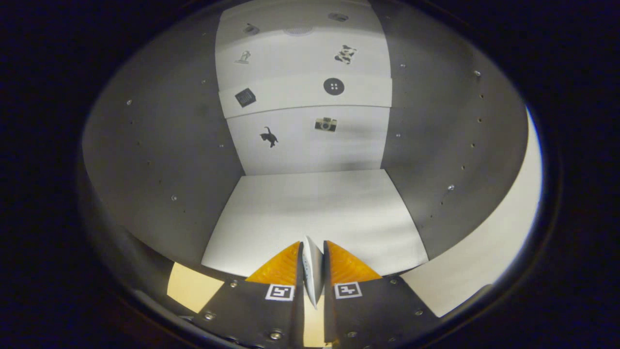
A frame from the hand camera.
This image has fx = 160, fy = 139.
the spot at (x=418, y=191) camera range:
0.205 meters
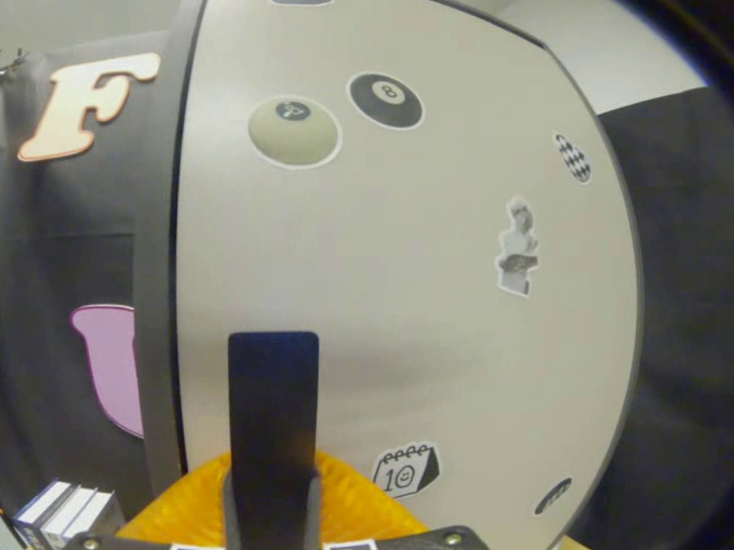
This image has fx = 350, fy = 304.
the spot at (x=319, y=230) camera range:
0.144 meters
